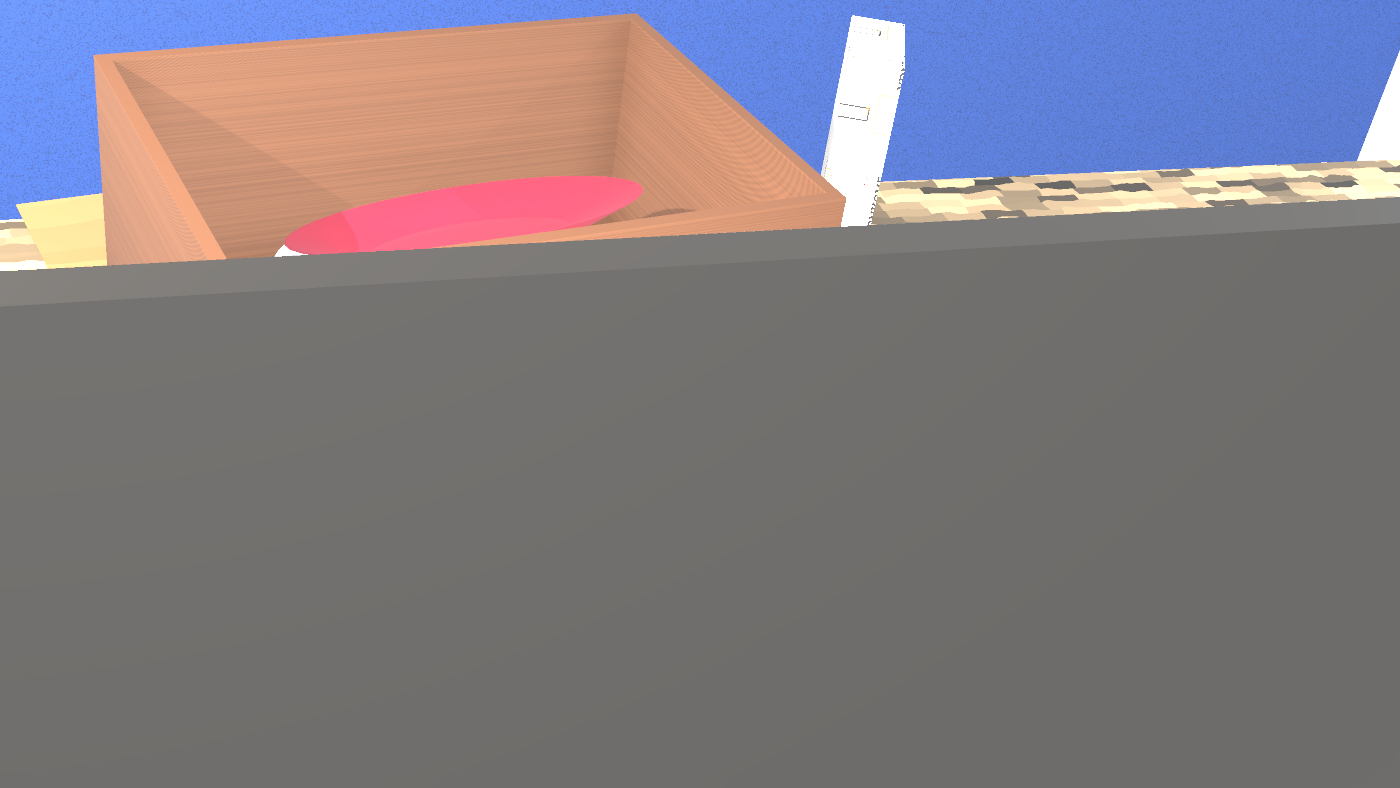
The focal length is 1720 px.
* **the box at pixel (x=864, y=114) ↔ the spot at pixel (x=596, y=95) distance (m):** 0.21
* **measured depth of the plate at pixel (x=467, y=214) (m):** 1.25
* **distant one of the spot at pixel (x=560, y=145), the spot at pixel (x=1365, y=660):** spot at pixel (x=560, y=145)
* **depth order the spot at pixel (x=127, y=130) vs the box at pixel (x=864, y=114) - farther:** box at pixel (x=864, y=114)
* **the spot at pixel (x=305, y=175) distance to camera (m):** 1.24
